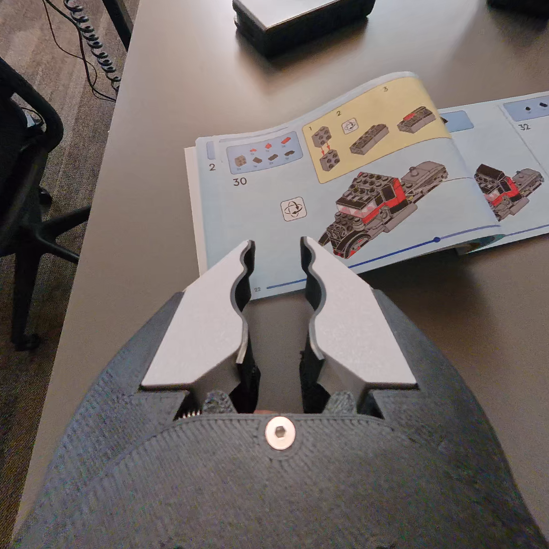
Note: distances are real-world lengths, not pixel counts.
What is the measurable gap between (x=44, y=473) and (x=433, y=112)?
30.1 cm

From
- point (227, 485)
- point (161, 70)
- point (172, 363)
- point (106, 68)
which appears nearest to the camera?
point (227, 485)

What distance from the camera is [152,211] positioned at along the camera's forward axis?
0.170 m

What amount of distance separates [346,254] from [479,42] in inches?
10.98

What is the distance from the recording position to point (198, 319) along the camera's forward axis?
0.272ft

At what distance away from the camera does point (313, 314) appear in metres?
0.154

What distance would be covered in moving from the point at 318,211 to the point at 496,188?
14.1 centimetres

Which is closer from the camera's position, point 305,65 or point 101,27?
point 305,65

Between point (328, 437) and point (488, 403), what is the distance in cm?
15.0

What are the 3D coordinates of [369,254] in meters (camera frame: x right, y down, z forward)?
(0.058, -0.012, 0.147)

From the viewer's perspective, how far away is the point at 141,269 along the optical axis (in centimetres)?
15.8

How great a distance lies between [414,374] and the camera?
65mm

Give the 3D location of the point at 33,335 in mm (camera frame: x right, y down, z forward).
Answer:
(-839, 213, 874)

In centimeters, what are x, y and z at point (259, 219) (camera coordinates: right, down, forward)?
(-1.0, -3.9, 16.9)

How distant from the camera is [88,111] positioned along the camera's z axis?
122.7 centimetres

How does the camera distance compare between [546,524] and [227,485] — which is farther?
[546,524]

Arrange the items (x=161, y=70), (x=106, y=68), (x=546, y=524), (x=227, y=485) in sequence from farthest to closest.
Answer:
(x=106, y=68), (x=161, y=70), (x=546, y=524), (x=227, y=485)

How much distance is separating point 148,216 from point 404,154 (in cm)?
17.3

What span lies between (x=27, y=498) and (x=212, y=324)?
0.141 m

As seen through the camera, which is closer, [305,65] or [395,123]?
[395,123]

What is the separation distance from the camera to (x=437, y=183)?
0.458ft

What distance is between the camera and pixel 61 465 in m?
0.051

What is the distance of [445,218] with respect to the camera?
0.441 feet
